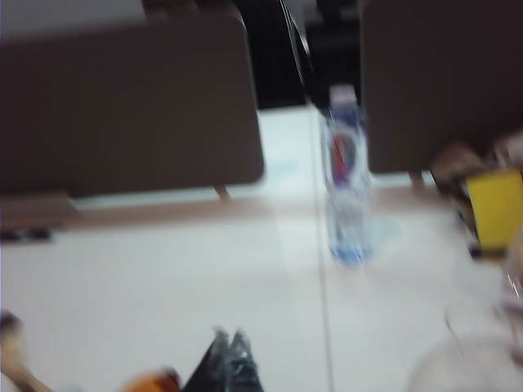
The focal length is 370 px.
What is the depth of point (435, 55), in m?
0.611
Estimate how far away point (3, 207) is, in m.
0.813
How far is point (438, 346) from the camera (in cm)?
40.5
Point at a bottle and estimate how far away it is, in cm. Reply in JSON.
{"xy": [346, 167], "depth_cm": 48.2}
